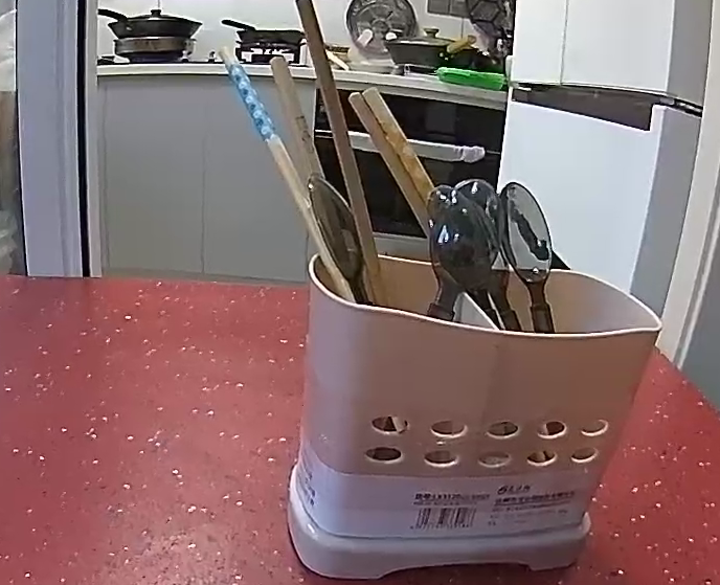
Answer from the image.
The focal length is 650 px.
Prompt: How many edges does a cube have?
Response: Twelve edges

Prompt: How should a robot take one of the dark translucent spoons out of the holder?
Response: Grip it gently near the top and lift it straight up so it clears the rim.

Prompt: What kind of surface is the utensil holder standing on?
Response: A red speckled tabletop

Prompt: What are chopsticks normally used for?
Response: Picking up and eating food

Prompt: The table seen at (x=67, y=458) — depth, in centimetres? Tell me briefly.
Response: 33.7 cm, roughly.

